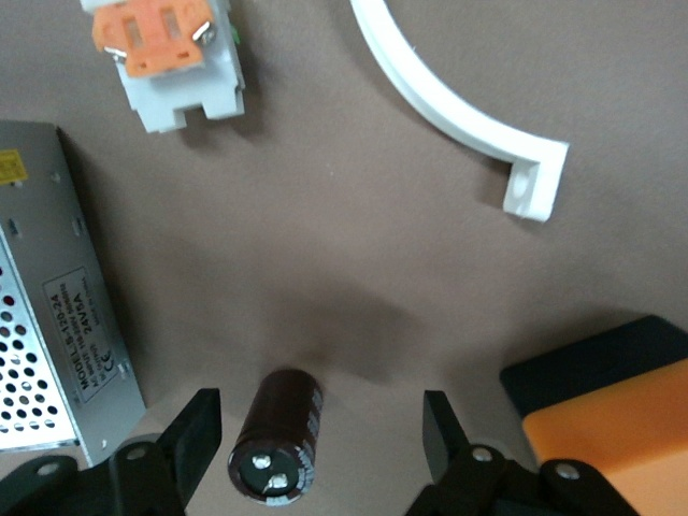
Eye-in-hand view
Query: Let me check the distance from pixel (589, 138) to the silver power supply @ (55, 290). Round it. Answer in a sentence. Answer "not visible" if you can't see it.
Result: The vector from pixel (589, 138) to the silver power supply @ (55, 290) has a length of 0.20 metres.
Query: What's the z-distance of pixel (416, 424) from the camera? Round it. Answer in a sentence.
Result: Measured from the camera, pixel (416, 424) is 0.19 metres away.
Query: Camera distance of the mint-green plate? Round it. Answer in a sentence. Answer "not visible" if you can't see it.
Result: not visible
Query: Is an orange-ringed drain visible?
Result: No
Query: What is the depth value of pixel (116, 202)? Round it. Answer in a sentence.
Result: Pixel (116, 202) sits 0.16 metres from the camera.
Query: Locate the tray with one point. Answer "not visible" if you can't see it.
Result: not visible
